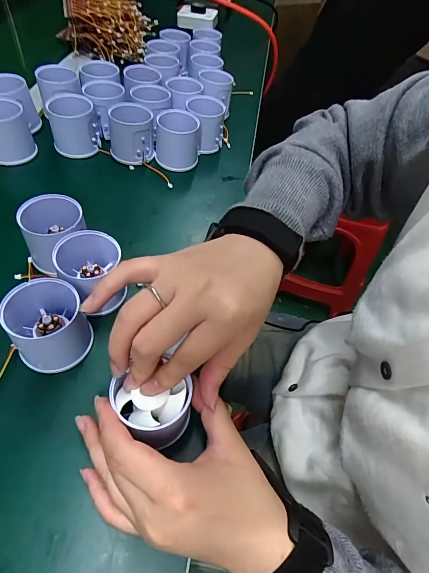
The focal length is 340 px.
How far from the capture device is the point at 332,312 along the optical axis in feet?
3.955

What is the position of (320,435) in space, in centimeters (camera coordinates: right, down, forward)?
(11.8, 16.6, 37.8)

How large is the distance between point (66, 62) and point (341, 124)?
47.9cm

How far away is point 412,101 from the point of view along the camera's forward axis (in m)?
0.264

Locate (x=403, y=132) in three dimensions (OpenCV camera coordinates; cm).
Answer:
(14.6, -11.8, 26.4)

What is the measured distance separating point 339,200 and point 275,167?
0.063 metres

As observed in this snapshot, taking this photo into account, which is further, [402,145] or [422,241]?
[402,145]

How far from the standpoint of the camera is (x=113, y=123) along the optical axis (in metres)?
0.411

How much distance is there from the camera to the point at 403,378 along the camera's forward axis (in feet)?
0.735

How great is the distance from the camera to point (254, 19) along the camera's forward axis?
2.460 feet

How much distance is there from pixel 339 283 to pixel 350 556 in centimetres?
102.4

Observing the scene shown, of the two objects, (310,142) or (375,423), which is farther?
(310,142)

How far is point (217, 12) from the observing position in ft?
2.269

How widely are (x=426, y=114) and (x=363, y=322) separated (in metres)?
0.160

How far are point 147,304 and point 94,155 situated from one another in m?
0.323

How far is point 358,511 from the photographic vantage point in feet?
1.089

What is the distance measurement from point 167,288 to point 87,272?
0.396 feet

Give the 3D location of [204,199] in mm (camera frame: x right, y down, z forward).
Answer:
(-12, -105, 418)

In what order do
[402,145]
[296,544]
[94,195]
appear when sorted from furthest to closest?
[94,195] > [402,145] > [296,544]

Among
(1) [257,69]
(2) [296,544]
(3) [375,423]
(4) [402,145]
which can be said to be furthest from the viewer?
(1) [257,69]

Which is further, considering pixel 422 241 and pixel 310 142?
pixel 310 142

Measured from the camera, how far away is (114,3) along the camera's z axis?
60.6cm

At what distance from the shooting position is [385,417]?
0.227m
